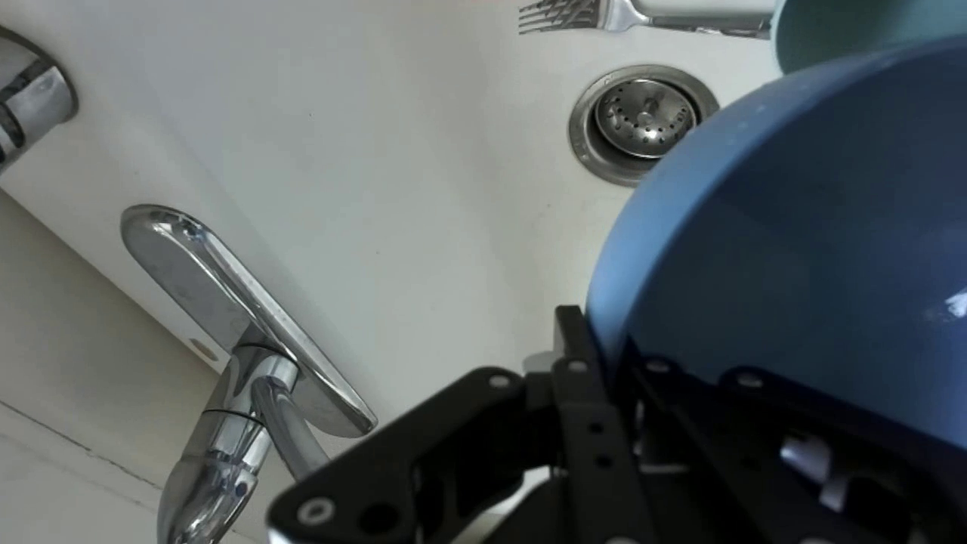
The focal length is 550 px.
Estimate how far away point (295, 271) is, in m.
0.358
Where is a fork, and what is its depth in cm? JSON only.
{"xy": [542, 21], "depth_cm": 37.6}
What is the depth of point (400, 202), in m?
0.440
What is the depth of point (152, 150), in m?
0.267
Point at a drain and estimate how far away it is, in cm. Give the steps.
Location: (639, 108)
Edge pixels: (583, 163), (681, 71)
Apparent size = sqrt((681 - 583)^2 + (163 - 71)^2) = 134 px
True size ≈ 11.2 cm
Distance from the camera = focal length * true size / apparent size = 550 * 11.2 / 134 = 46.0 cm
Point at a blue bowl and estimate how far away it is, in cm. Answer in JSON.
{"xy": [783, 259], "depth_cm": 18.3}
